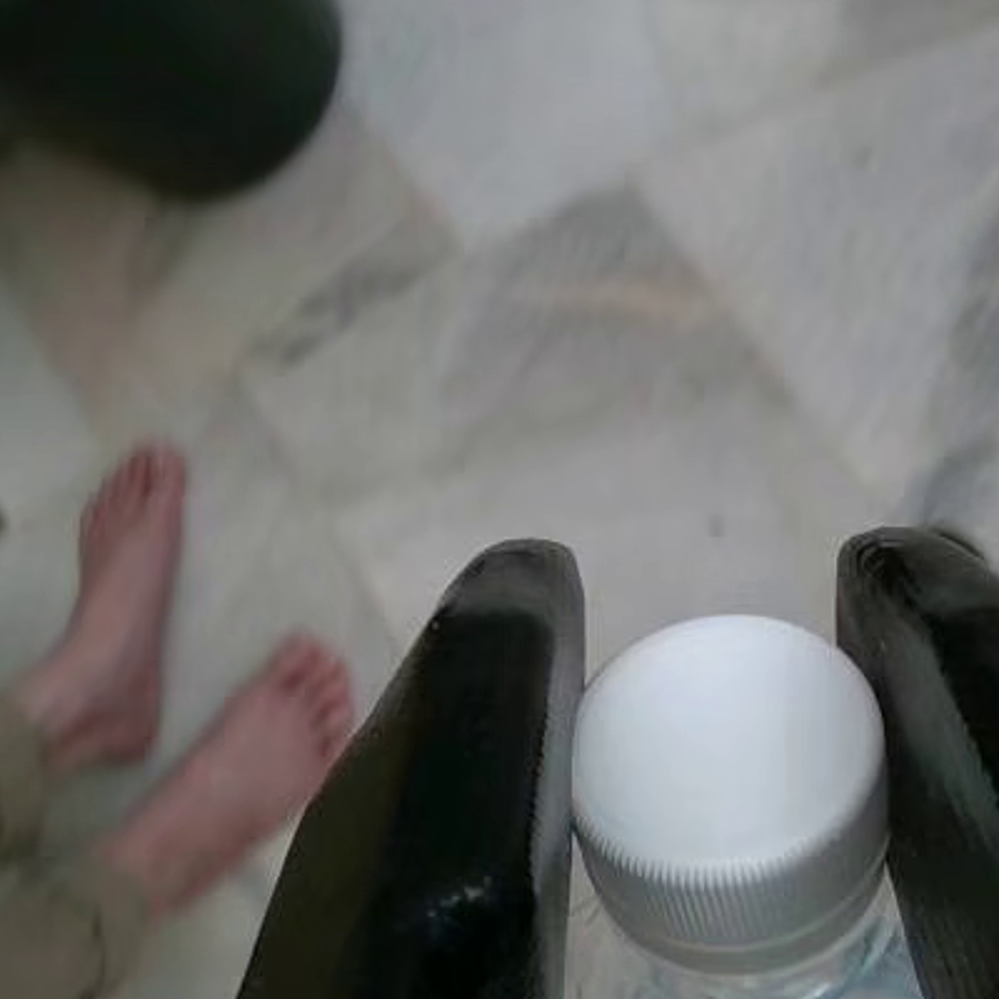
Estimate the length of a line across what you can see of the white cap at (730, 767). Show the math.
Actual size ≈ 2.9 cm
Edge pixels: (730, 618), (730, 972)
Apparent size = 972 - 618 = 354 px
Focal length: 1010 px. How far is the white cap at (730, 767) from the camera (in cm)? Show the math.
Distance = focal length * actual size / apparent size = 1010 * 2.9 / 354 = 8.3 cm
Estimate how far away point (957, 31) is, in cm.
63.9
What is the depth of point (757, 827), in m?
0.08
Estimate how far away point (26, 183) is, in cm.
84.9
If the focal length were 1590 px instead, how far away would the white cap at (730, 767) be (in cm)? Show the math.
Distance = focal length * actual size / apparent size = 1590 * 2.9 / 354 = 13.0 cm
